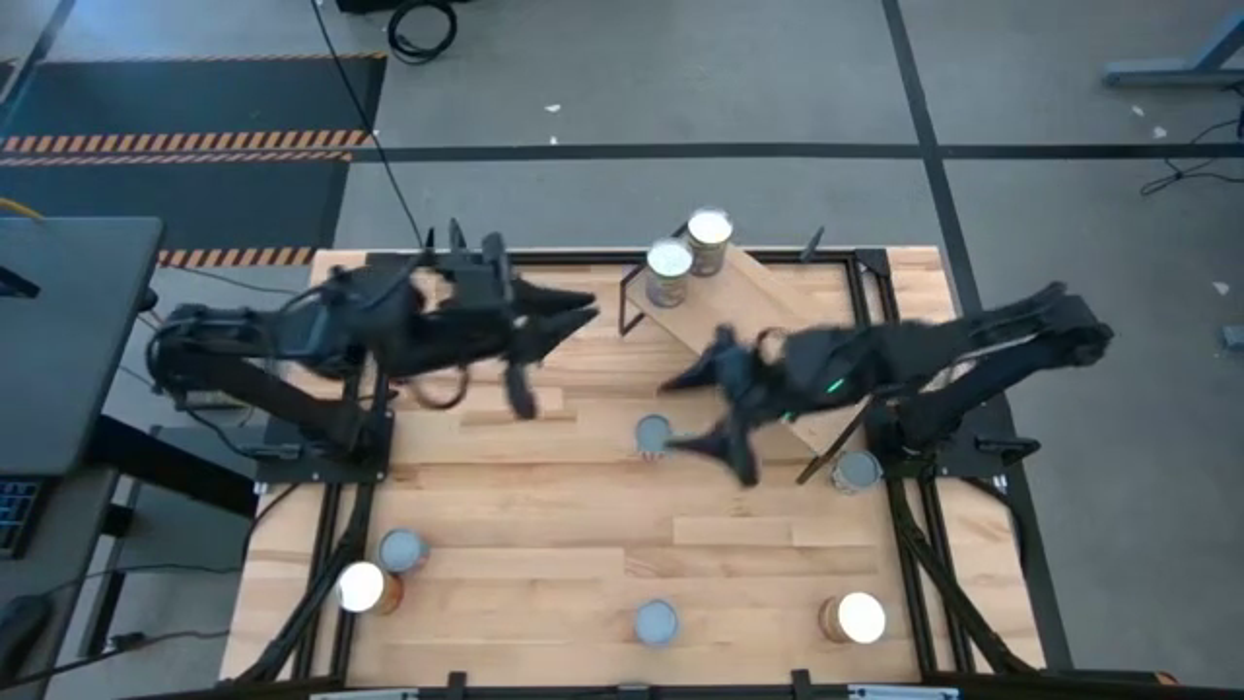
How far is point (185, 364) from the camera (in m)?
0.652
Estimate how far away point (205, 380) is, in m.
0.699
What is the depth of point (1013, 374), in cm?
76.7
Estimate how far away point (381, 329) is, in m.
0.505
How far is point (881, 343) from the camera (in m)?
0.623
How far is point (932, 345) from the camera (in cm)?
62.2
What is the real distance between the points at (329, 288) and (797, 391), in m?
0.448
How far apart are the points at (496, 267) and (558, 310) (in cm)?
7.5
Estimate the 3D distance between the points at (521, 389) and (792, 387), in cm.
28.1
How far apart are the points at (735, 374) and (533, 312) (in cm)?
20.8
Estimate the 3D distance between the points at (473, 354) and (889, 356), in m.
0.406
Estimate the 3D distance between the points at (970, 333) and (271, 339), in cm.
69.3
